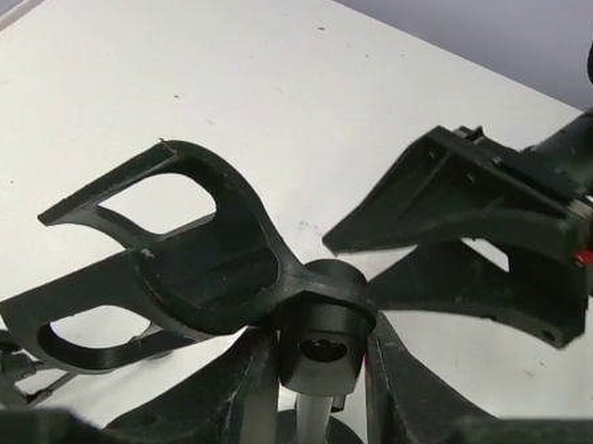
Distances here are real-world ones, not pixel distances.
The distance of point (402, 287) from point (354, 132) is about 12.4 in.
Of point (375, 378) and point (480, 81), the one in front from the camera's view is point (375, 378).
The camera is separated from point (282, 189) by 20.3 in.
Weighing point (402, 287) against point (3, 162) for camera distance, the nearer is point (402, 287).
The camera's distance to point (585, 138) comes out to 9.9 in.
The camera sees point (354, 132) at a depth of 22.5 in.
